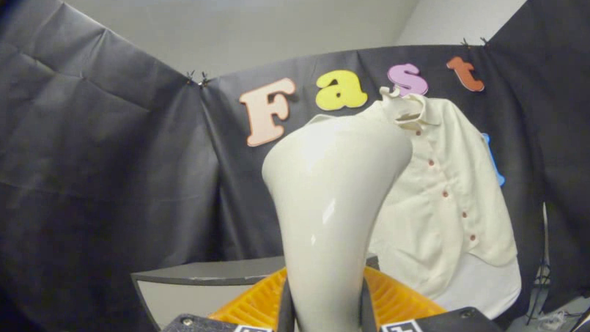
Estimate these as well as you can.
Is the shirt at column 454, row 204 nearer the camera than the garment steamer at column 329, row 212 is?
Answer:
No
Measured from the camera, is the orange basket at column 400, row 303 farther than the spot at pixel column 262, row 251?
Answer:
No
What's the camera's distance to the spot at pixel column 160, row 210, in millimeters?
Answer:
783 millimeters
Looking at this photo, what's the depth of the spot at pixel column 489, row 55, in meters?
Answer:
1.024 meters
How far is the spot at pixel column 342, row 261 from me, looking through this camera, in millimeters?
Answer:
98 millimeters
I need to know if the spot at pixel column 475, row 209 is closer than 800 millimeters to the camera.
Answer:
Yes
